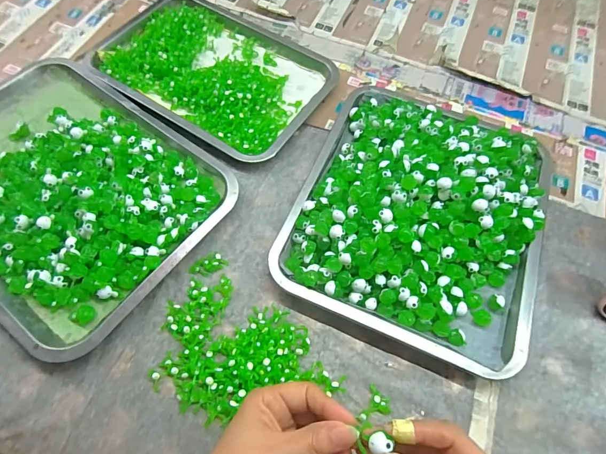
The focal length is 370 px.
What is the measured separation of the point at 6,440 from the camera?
0.307m

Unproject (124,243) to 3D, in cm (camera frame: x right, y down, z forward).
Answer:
(-18.8, 1.7, 38.0)

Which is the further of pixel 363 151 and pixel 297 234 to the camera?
pixel 363 151

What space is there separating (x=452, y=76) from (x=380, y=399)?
1.472ft

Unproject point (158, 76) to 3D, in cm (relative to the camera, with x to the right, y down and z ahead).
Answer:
(-19.8, -20.7, 49.6)

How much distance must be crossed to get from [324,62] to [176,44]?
20.9 centimetres

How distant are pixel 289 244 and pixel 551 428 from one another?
0.967 ft

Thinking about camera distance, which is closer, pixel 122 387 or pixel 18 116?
pixel 122 387

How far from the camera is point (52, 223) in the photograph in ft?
1.224

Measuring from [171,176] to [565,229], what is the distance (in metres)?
0.465

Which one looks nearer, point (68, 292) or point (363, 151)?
point (68, 292)

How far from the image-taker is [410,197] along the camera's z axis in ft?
1.306

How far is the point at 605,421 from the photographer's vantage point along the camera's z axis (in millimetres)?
353

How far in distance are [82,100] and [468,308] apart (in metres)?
0.531

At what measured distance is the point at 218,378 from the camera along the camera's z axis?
1.102ft

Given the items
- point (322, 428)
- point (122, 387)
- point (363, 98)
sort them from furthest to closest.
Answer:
point (363, 98)
point (122, 387)
point (322, 428)

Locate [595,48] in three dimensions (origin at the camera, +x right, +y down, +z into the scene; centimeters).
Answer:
(45.1, -27.7, 59.1)

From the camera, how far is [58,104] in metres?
0.468

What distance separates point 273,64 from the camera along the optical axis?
530mm

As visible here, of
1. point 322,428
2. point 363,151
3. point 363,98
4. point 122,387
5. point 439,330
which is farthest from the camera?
point 363,98

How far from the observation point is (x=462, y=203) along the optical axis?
1.285 ft

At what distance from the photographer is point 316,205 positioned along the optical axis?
1.330 ft

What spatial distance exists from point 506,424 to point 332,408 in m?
0.203
